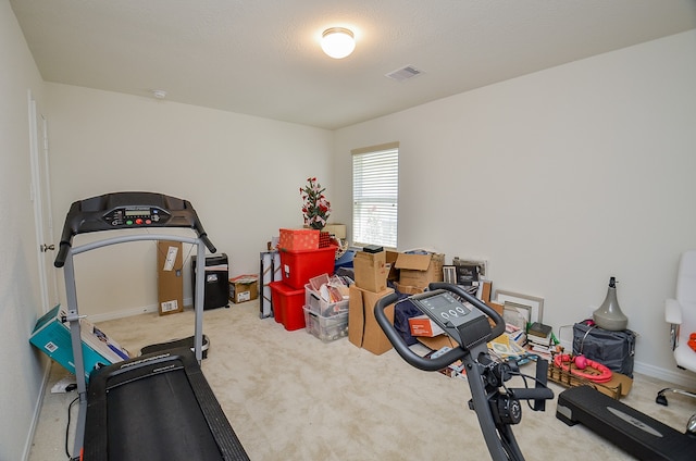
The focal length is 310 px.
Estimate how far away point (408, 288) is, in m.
3.363
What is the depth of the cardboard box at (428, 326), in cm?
277.5
